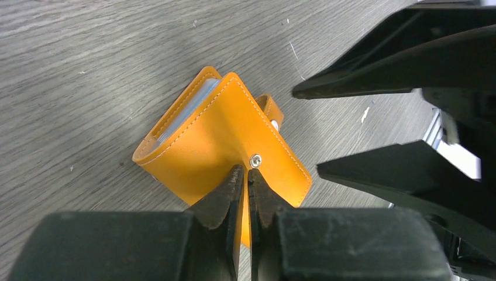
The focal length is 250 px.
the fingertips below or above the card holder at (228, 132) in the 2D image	below
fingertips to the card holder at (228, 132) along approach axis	1.1 cm
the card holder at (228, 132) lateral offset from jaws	0.8 cm to the left
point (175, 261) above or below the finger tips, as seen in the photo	below
